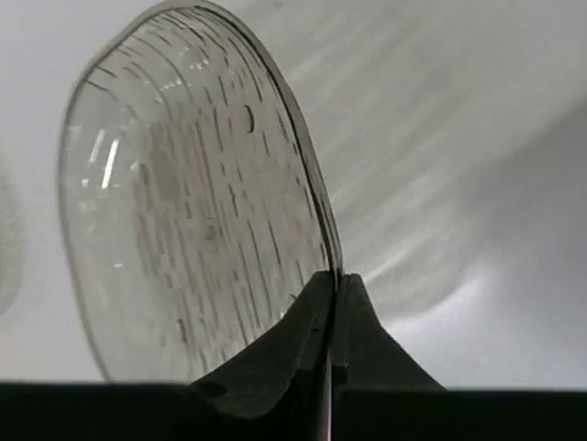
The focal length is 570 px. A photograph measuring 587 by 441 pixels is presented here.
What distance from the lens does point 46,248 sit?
0.320 m

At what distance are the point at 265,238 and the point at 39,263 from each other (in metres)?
0.160

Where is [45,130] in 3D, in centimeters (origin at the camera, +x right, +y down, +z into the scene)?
(-12.7, -4.6, 30.5)

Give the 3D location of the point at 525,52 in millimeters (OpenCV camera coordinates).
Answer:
(79, -57, 183)

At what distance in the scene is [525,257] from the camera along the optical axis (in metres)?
0.193

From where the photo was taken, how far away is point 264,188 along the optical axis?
0.228m

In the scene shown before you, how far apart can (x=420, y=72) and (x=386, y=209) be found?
0.053m

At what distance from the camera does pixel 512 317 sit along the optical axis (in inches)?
7.82

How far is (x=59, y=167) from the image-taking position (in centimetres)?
30.2

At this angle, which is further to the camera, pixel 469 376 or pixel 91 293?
pixel 91 293

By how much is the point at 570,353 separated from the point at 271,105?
0.148m

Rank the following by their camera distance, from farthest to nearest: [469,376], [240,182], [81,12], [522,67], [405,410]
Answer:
[81,12]
[240,182]
[469,376]
[522,67]
[405,410]

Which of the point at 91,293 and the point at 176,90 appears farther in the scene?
the point at 91,293

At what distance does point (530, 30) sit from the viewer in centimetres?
18.1

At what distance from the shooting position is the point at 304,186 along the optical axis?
22.5 centimetres

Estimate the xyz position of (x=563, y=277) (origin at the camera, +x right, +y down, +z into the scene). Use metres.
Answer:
(0.094, 0.020, 0.187)

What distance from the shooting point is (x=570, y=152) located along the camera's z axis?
0.180 meters

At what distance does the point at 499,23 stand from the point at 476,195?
2.36 inches

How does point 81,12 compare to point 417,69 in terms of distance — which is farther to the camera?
point 81,12

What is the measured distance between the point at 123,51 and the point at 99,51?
2.3cm

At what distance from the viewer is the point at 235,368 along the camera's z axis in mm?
86

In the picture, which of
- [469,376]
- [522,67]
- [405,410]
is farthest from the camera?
[469,376]
